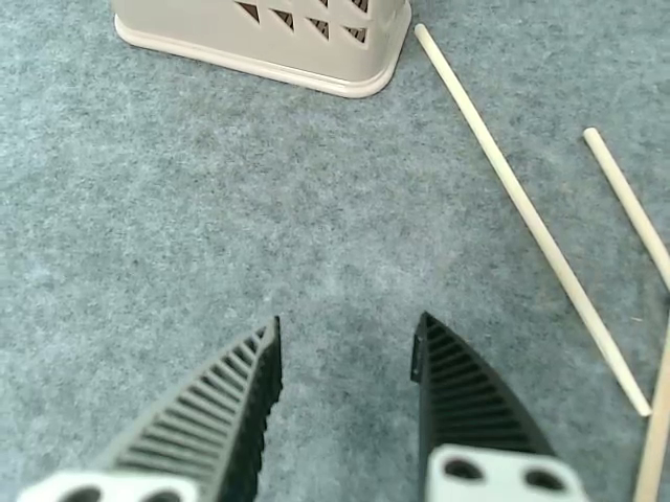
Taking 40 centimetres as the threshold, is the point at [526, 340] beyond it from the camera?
No.
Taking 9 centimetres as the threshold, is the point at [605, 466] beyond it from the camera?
Yes.
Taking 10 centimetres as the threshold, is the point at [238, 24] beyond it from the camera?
Yes.
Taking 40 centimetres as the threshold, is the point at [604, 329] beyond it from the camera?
No.
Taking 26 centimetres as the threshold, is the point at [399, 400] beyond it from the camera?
No.
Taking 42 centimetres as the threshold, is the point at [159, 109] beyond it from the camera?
No.
